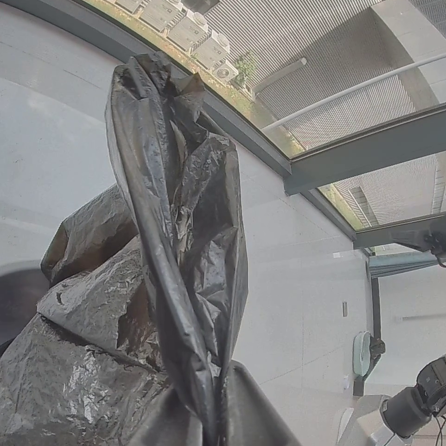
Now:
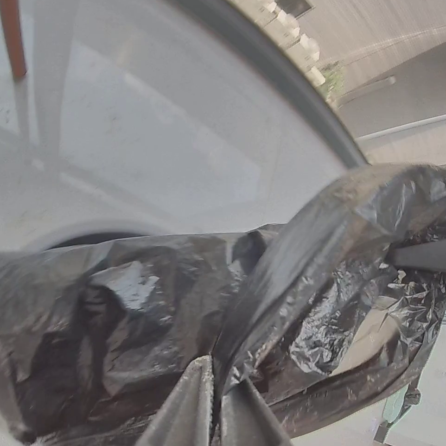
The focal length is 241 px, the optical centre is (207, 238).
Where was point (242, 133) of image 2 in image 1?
hidden
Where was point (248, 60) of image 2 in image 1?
hidden
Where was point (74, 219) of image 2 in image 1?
out of view
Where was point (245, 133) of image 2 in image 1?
hidden
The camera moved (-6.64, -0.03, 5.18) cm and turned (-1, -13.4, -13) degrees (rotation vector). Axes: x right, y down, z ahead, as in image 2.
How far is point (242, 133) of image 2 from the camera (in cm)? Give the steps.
Same point in image 1: hidden, so can't triangulate
Depth ≈ 54.3 cm
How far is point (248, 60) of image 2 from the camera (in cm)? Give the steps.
Same point in image 1: hidden, so can't triangulate
Depth ≈ 56.3 cm
